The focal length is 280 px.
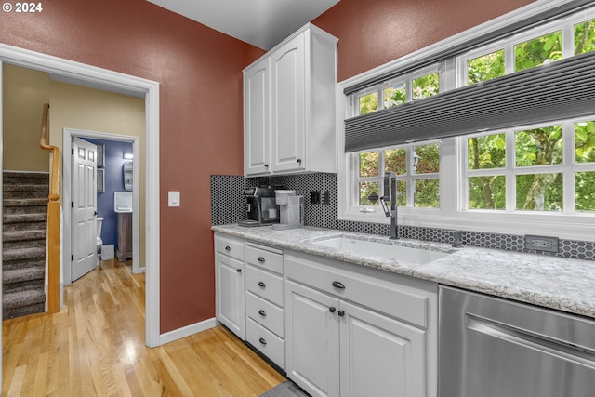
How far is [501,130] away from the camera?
4.95 ft

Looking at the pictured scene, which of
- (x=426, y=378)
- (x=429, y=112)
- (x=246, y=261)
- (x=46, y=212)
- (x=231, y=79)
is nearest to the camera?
(x=426, y=378)

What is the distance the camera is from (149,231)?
2305mm

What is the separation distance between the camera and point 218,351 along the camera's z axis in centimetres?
221

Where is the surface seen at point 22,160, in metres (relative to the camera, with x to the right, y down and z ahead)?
(-3.56, -0.49, 3.69)

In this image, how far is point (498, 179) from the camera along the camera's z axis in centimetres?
162

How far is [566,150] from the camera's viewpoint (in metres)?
1.37

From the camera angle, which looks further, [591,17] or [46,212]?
[46,212]

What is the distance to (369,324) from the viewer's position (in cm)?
131

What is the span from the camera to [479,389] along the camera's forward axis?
38.3 inches

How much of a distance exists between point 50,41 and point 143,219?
2822 millimetres

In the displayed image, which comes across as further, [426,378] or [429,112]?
[429,112]

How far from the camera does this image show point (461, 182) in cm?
170

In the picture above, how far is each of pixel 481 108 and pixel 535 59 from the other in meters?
0.37

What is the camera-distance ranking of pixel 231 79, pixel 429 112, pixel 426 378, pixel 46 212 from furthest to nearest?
pixel 46 212
pixel 231 79
pixel 429 112
pixel 426 378

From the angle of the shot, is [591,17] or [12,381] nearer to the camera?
[591,17]

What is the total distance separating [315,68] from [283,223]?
4.32 ft

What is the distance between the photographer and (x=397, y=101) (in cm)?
207

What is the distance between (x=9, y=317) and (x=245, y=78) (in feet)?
10.8

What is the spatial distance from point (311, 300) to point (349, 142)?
121 cm

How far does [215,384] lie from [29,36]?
2.53m

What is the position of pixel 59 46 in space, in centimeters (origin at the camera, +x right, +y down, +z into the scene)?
(-161, -103, 193)

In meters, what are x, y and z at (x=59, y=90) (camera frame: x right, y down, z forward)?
(-3.16, -1.43, 3.77)
